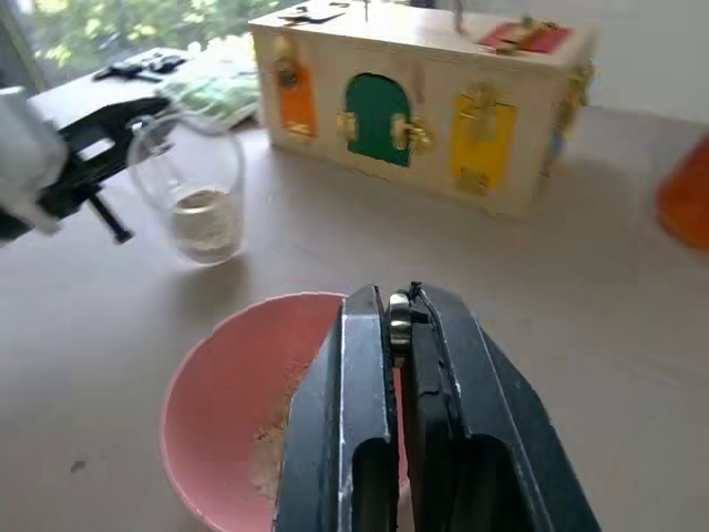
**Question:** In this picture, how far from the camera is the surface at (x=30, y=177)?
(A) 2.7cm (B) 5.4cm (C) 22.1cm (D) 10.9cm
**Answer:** C

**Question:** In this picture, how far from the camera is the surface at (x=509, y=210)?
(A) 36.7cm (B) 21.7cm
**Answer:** A

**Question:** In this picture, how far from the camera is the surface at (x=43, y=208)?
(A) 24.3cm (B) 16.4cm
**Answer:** A

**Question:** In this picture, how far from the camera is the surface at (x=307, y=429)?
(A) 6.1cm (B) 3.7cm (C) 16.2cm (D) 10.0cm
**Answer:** A

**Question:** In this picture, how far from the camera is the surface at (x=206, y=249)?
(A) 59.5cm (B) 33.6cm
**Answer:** B

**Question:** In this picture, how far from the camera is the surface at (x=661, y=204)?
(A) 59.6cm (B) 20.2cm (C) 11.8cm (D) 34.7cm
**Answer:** D

